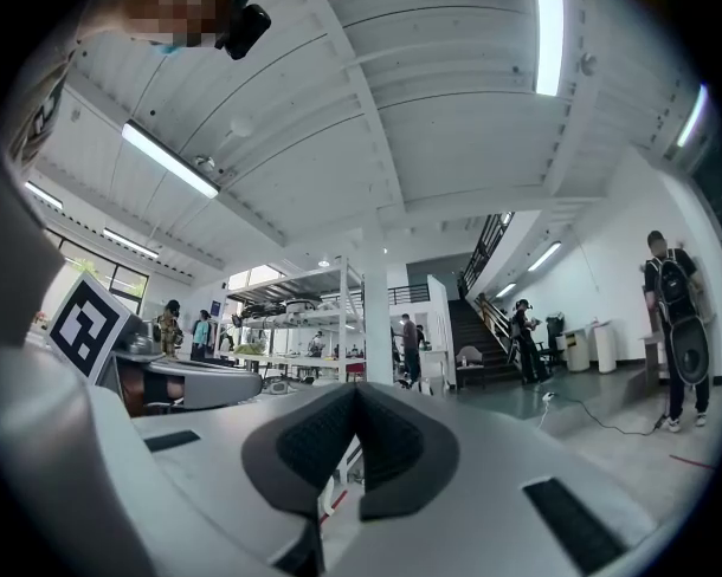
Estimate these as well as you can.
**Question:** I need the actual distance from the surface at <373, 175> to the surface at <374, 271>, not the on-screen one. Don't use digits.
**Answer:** ninety-seven centimetres

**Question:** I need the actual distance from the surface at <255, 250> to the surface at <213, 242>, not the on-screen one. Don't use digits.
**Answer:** seventy-three centimetres

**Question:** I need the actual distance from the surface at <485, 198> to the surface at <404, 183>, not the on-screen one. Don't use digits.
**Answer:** ninety-six centimetres

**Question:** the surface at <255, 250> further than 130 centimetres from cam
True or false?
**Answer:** true

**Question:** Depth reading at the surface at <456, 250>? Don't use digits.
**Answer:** six hundred twenty-seven centimetres

